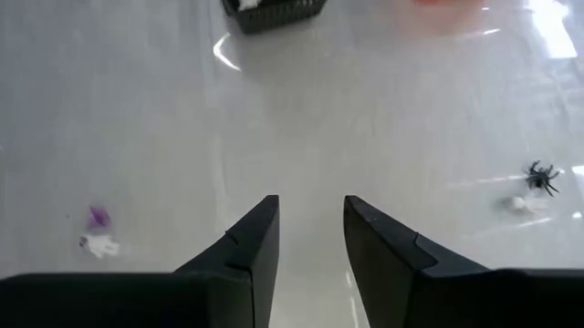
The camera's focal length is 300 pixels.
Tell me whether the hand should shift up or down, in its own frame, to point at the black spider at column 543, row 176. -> Down.
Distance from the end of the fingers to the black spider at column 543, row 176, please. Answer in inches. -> 11.7 inches.
